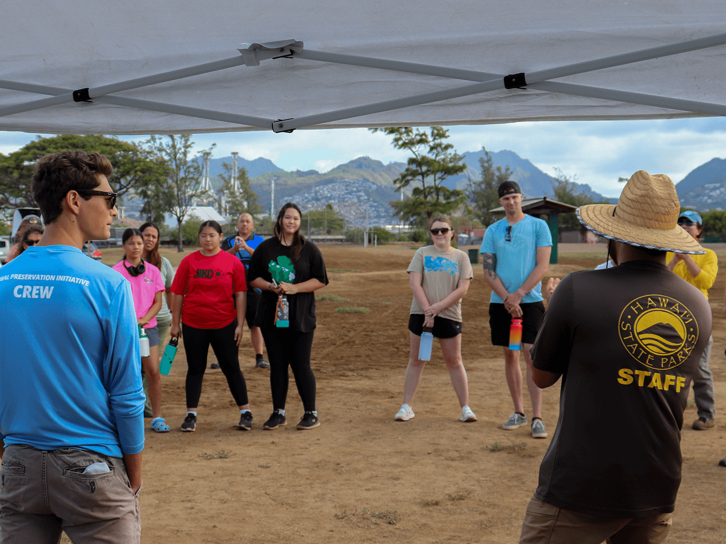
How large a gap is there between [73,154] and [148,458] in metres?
3.86

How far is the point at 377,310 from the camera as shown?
634 inches

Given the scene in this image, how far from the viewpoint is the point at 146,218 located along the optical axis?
5987 centimetres

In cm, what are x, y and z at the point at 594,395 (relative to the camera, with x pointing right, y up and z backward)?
(76, -41, -212)

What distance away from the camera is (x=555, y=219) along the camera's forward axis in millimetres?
32763

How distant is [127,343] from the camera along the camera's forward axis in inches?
77.4

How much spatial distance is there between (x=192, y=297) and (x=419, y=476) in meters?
2.61

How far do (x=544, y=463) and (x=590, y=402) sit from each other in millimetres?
280

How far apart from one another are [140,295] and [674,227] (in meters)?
4.61

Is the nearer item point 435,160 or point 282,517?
point 282,517

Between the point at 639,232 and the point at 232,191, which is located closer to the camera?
the point at 639,232

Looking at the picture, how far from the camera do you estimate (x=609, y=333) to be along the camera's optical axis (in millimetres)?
2078

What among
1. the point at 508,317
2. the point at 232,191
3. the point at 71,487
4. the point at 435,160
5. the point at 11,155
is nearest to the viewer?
the point at 71,487

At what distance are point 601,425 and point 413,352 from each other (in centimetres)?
416

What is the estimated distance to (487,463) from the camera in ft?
17.0

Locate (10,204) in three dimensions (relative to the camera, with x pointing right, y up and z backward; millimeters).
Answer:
(-25995, 4962, -46191)

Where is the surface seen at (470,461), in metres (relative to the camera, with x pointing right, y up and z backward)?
(0.88, -1.56, -5.24)

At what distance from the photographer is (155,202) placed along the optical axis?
1816 inches

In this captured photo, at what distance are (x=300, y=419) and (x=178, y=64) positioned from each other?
407 cm

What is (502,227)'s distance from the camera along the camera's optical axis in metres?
6.01

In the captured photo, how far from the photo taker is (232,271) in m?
5.94

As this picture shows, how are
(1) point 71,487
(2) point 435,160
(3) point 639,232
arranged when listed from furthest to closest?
(2) point 435,160 > (3) point 639,232 > (1) point 71,487

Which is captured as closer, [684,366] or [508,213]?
[684,366]
